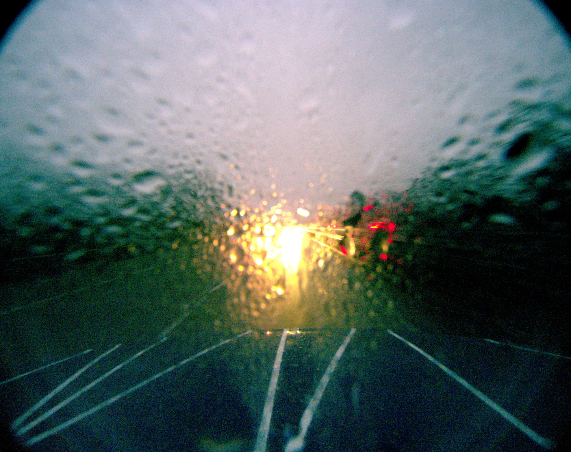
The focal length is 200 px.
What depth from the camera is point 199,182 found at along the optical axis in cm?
2690

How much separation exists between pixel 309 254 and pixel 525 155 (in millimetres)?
24520

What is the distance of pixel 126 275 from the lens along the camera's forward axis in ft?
25.8

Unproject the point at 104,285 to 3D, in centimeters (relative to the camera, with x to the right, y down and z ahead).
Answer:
(-594, 184, 652)

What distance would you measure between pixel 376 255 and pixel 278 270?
4.82 meters

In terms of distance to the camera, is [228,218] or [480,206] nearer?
[480,206]

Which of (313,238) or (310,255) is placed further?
(313,238)

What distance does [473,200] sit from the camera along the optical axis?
2212 cm

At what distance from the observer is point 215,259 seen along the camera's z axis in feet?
35.5

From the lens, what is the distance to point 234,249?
51.7ft

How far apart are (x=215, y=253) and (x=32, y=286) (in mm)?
7662

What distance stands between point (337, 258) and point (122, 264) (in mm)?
11229

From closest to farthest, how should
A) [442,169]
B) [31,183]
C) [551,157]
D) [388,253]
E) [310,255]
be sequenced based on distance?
[388,253]
[310,255]
[31,183]
[551,157]
[442,169]

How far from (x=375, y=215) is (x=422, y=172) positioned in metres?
21.2

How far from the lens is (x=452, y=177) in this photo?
23037 mm

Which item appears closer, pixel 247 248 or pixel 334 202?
pixel 247 248

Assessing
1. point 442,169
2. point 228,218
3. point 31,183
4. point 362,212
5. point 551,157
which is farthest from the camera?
point 362,212

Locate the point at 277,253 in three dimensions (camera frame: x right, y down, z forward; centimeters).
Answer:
(-57, 154, 1231)

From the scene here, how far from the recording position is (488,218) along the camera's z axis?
21368 millimetres

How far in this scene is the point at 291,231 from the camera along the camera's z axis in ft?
101

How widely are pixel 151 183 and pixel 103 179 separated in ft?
13.2

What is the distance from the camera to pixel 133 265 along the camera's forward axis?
9934 millimetres

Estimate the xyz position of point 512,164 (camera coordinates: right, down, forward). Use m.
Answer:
(19.59, -5.48, 17.35)
